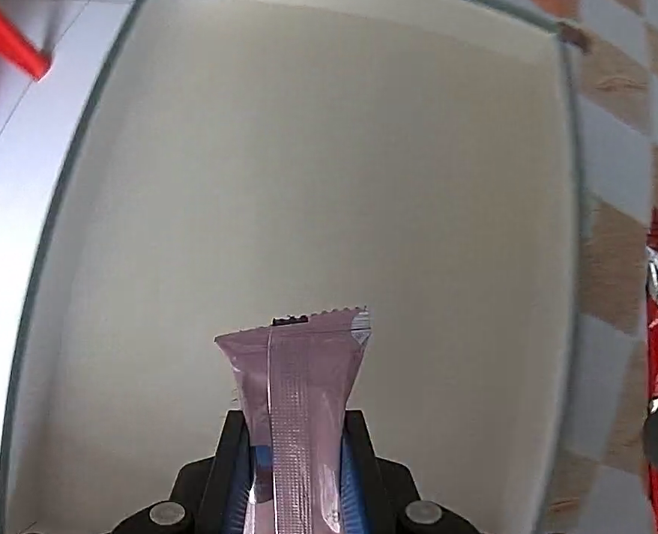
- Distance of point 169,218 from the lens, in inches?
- roughly 7.5 in
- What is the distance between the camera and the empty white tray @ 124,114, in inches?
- roughly 7.8 in
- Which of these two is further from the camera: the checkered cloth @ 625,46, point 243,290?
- the checkered cloth @ 625,46
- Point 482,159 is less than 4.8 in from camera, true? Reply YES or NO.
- NO
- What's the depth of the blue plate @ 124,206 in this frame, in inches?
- I can't see the blue plate here.
